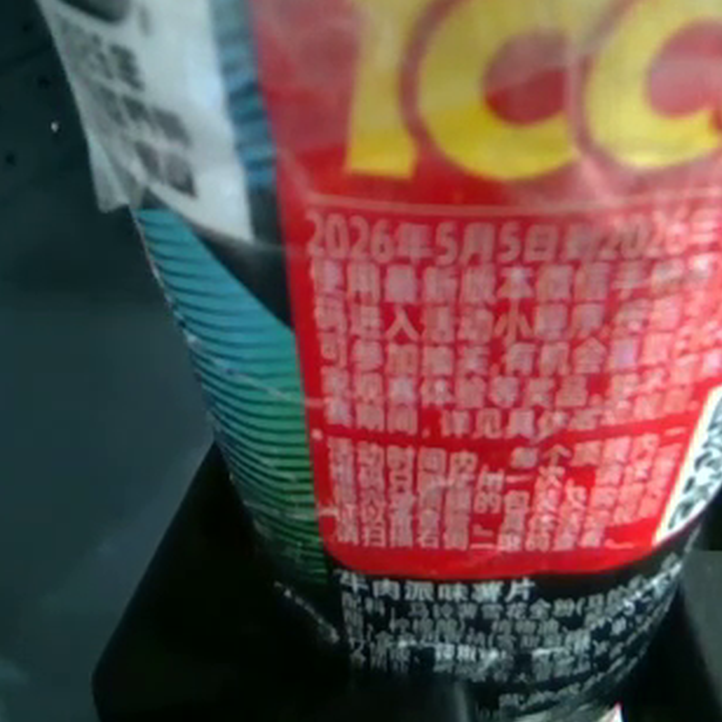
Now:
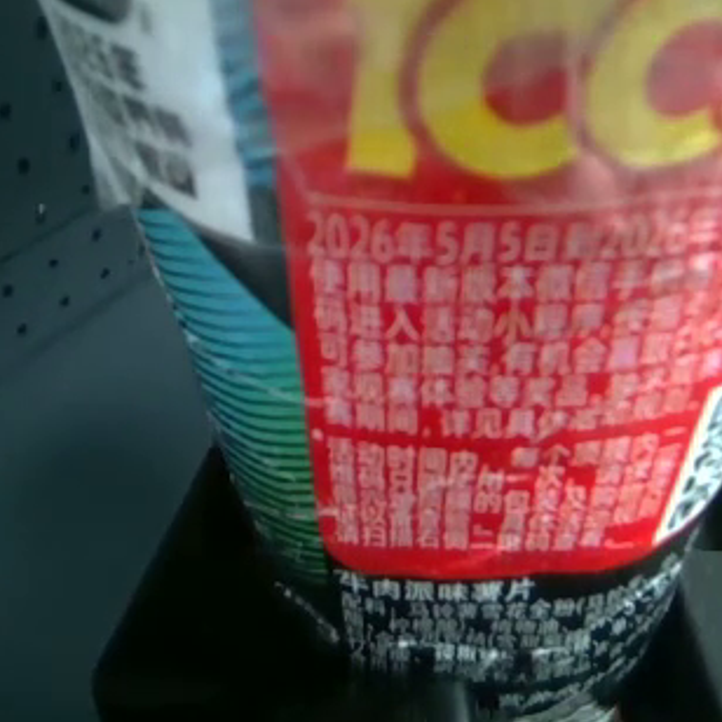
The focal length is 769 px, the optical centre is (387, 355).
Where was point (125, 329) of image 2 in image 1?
[78, 192]
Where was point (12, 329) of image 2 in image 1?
out of view
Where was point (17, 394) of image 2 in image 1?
out of view
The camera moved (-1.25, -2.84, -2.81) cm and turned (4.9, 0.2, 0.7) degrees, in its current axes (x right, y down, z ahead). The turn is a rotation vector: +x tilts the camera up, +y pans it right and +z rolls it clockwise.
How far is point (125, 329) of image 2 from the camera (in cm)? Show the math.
Same point in image 1: (78, 192)
Lens distortion: small
Corrected for the turn = (78, 192) rotated by (-4.9, -0.2, -0.7) degrees = (78, 263)
Disparity in y = 263 - 329 = -66 px
Pixels from centre = 263 - 355 = -92 px
Depth = (focal length × move down - pixels from centre × move ahead) / disparity = (769 × (-2.84) - (-92) × (-2.81)) / (-66) = (-2183.96 - 258.52) / (-66) = -2442.48 / (-66) = 37.0 cm
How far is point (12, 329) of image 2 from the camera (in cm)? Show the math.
Same point in image 1: out of view, so can't triangulate
Depth ≈ 33.9 cm
